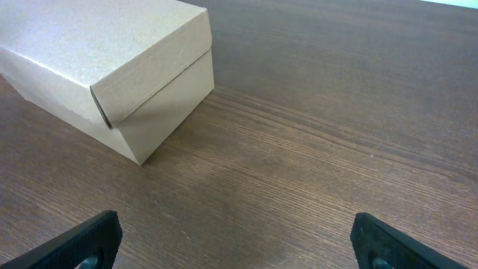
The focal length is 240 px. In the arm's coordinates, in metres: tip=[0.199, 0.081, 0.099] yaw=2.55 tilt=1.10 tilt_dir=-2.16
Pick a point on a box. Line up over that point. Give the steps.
Box: at (107, 60)
Going straight down, the gripper lands: below the picture
Error right in the picture ≈ -0.095 m
Error up in the picture ≈ 0.118 m
Picture right, in the arm's axes = (cos(yaw), sin(yaw)) = (cos(2.55), sin(2.55)) = (-0.830, 0.558)
Picture up, in the arm's axes = (-sin(yaw), cos(yaw)) = (-0.558, -0.830)
Move = error right · picture right + error up · picture up = -0.095 · (-0.830, 0.558) + 0.118 · (-0.558, -0.830) = (0.013, -0.151) m
Target = tip + move = (0.199, 0.081) + (0.013, -0.151) = (0.212, -0.070) m
Length of the move = √(0.013² + (-0.151)²) = 0.152 m
Lined up before the move (within 0.02 m)? 0.152 ≥ 0.02, so no
